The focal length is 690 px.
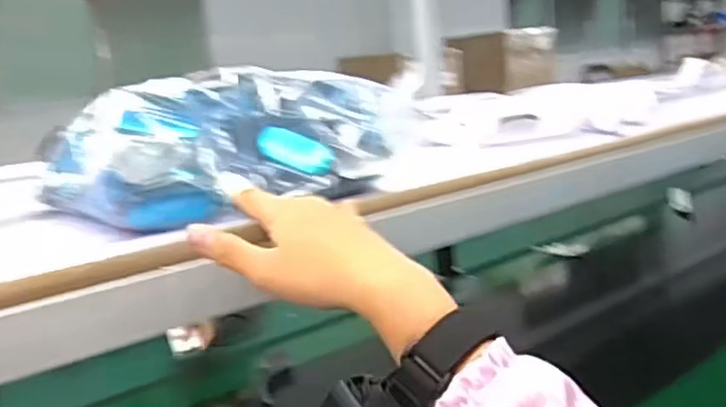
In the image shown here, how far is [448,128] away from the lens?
0.808m

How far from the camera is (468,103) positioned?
32.06 inches

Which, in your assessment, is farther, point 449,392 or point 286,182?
point 286,182

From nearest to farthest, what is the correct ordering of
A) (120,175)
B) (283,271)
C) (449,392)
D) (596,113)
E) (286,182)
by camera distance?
1. (449,392)
2. (283,271)
3. (120,175)
4. (286,182)
5. (596,113)

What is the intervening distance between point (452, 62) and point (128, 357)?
76.66 inches

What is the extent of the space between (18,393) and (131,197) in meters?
1.059

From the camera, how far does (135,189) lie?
1.482 feet

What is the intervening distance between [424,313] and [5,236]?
0.420 m

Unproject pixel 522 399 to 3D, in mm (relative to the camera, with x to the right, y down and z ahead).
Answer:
(75, 92, 324)

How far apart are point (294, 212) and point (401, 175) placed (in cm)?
39.7

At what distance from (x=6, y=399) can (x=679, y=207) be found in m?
1.925

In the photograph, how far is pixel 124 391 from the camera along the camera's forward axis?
1.381 metres

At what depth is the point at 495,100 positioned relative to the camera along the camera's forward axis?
81.3 cm

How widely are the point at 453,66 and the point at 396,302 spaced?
8.673ft

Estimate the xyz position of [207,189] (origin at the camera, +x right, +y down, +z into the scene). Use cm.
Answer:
(-10.6, -0.9, 47.3)

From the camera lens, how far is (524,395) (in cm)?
32.6

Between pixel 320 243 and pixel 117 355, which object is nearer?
pixel 320 243

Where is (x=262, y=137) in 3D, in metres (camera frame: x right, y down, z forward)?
(-0.077, -0.051, 0.534)

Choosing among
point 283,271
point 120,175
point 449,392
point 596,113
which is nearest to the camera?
point 449,392

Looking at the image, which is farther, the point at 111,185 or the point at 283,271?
the point at 111,185

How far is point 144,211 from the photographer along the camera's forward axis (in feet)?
1.505

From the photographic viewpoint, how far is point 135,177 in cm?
44.8

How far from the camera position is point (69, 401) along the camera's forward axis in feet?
4.441
